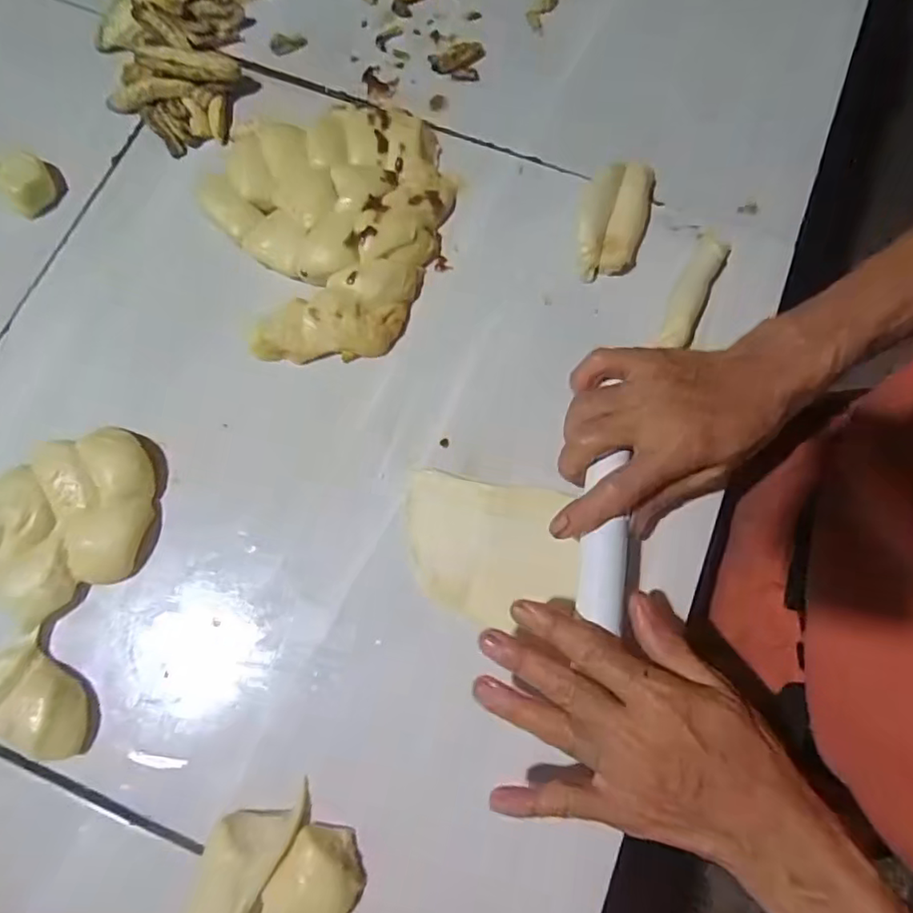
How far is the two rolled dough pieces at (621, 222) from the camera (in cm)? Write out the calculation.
Opposite edges: (616, 162), (592, 281)
Real size ≈ 8.6 cm
Size in pixels = sqrt((616 - 592)^2 + (281 - 162)^2) = 121 px
Focal length ≈ 580 px
Distance = focal length * real size / size in pixels = 580 * 8.6 / 121 = 41.2 cm
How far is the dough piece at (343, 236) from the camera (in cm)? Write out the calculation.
Opposite edges: (198, 192), (457, 192)
Real size ≈ 18.4 cm
Size in pixels = 457 - 198 = 259 px
Distance = focal length * real size / size in pixels = 580 * 18.4 / 259 = 41.2 cm
